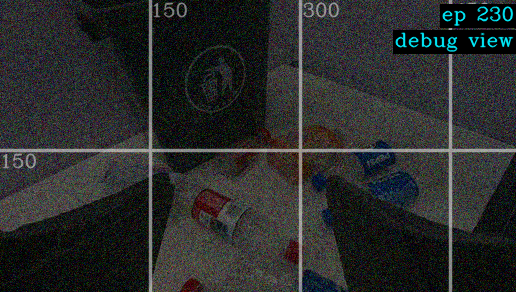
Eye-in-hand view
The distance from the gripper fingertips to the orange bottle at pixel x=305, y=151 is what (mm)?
401
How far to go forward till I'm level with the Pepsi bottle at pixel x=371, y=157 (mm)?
229
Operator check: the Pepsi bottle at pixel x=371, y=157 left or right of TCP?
right
